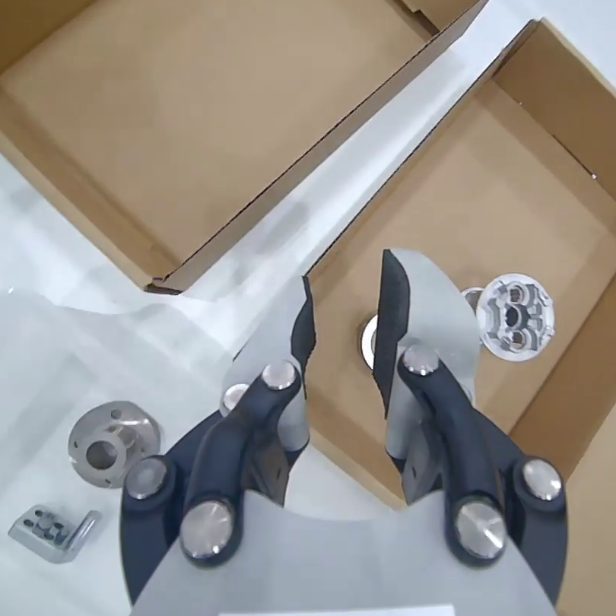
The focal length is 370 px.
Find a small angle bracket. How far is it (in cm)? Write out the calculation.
Pixel: (54, 528)
Opposite edges: (30, 509), (84, 544)
Span in the image = √((84 - 30)² + (544 - 509)²) = 64 px
Real span ≈ 4.1 cm
Depth = focal length · real span / span in the image = 370 · 4.1 / 64 = 23.7 cm
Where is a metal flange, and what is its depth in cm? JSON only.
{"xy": [112, 442], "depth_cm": 23.2}
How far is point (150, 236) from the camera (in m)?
0.26
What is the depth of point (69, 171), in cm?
24.7
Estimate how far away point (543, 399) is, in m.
0.29
